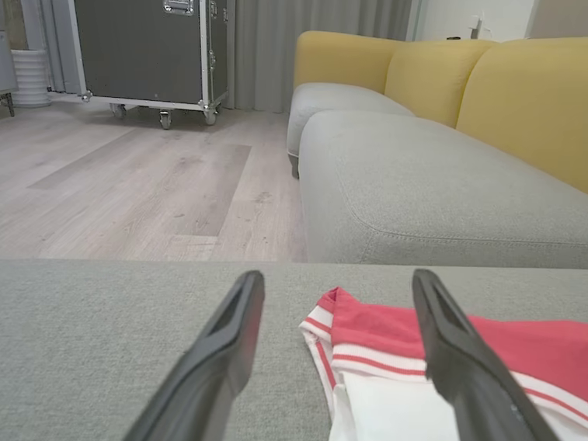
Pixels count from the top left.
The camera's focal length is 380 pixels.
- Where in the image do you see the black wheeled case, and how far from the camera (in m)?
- (x=149, y=26), 2.26 meters
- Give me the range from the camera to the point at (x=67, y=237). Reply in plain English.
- The point at (x=67, y=237) appears at a camera distance of 1.14 meters.
